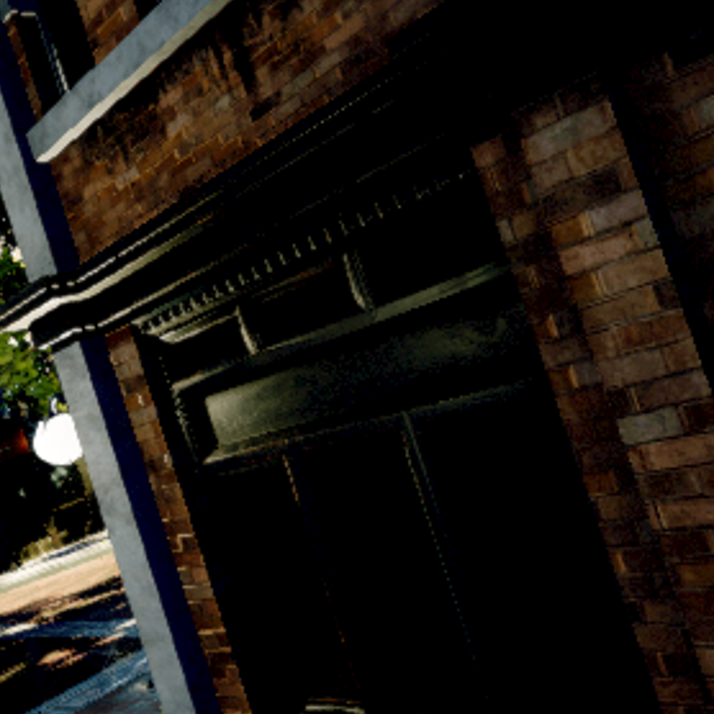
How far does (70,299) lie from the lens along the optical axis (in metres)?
4.19

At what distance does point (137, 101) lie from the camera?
3.84m

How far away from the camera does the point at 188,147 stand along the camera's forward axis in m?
3.67

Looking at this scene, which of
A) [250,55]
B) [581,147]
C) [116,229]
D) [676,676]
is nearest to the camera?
[581,147]

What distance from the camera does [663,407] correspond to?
2405mm

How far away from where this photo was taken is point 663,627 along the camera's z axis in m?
2.72

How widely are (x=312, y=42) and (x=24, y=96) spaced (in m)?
2.11

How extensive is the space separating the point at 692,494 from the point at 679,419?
0.22 m

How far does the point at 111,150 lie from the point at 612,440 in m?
2.78

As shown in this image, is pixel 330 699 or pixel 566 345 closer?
pixel 566 345

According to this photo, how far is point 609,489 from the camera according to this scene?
8.97 ft

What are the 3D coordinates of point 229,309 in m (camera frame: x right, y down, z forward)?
(-0.62, -0.23, 3.94)

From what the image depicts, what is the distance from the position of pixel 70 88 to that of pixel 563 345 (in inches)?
125

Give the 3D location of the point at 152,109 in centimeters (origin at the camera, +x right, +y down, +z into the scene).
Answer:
(-97, -117, 378)

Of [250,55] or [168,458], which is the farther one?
[168,458]

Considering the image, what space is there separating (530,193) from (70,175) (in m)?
2.68

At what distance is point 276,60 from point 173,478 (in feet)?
7.13

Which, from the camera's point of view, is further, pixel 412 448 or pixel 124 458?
pixel 124 458

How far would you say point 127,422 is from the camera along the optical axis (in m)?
4.38

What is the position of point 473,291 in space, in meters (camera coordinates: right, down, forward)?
(0.42, -0.25, 3.07)

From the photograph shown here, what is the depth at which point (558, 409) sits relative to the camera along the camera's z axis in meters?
2.99

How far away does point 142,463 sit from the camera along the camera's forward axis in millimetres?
4391

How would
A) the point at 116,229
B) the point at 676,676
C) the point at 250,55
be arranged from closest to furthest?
1. the point at 676,676
2. the point at 250,55
3. the point at 116,229
